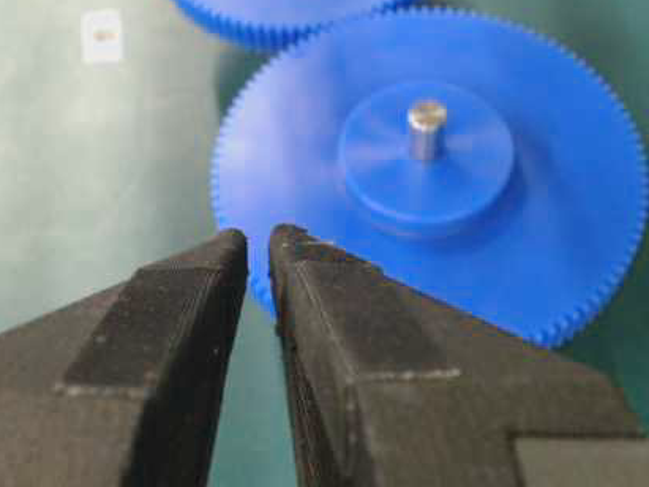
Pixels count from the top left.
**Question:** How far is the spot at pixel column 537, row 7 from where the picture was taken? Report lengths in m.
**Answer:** 0.454 m

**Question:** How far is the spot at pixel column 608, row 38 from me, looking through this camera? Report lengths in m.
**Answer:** 0.444 m

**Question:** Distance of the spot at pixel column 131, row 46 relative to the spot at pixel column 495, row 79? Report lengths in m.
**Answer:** 0.172 m

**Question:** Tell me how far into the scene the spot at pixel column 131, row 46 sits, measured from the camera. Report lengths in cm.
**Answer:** 45.3 cm

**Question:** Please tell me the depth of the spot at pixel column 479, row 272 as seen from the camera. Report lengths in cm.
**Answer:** 33.3 cm

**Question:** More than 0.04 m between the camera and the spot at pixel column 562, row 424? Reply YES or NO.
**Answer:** YES

